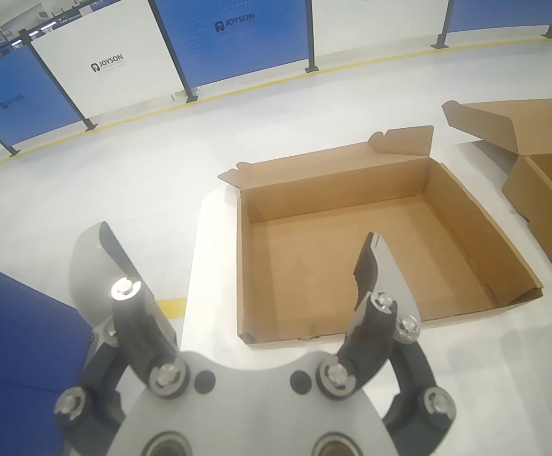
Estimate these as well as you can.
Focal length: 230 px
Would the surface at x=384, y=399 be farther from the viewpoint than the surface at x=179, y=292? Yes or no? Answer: No
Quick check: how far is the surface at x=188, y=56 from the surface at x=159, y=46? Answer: Roughly 0.32 metres
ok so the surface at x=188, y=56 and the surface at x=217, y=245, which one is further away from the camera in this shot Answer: The surface at x=188, y=56
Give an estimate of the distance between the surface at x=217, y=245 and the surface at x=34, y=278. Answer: Roughly 1.85 metres
